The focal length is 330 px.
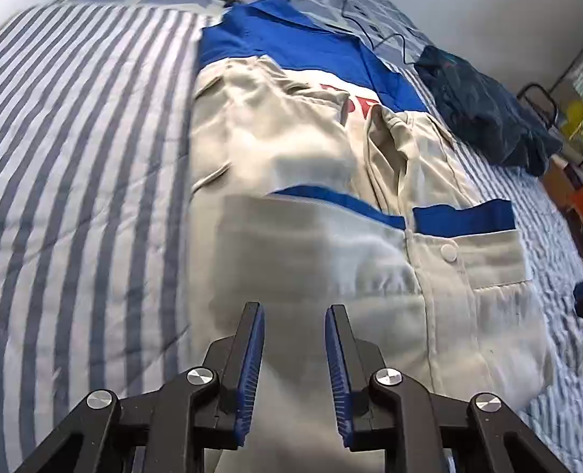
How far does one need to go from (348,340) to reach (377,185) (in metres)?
0.192

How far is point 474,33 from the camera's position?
141.8 centimetres

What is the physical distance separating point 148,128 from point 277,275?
6.96 inches

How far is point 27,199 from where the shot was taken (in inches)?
6.83

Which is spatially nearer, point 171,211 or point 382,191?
point 171,211

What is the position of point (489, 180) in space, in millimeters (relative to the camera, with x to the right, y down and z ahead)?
(276, -77, 399)

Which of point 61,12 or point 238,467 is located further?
point 61,12

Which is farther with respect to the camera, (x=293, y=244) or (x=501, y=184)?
(x=501, y=184)

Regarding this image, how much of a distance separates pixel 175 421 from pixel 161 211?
0.555 ft

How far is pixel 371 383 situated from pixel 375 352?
16 millimetres

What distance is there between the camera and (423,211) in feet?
0.860

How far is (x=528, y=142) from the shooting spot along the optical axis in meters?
0.445

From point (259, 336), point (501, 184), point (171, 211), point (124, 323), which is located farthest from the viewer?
point (501, 184)

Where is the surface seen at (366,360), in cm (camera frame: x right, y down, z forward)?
(2.1, 3.5, 8.7)

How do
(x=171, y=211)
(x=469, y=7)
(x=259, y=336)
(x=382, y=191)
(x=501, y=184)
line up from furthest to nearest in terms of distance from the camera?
1. (x=469, y=7)
2. (x=501, y=184)
3. (x=382, y=191)
4. (x=171, y=211)
5. (x=259, y=336)

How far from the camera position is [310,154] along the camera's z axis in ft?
0.768

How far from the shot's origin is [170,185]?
222 mm

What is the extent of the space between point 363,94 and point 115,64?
0.298 m

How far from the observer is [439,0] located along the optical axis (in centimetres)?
126.4

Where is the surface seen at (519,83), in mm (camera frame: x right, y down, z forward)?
(1563, -1047, 1697)

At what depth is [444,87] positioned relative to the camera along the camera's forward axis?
46.3cm

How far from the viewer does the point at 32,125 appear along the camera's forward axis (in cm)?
20.4

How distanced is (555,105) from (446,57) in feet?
5.060
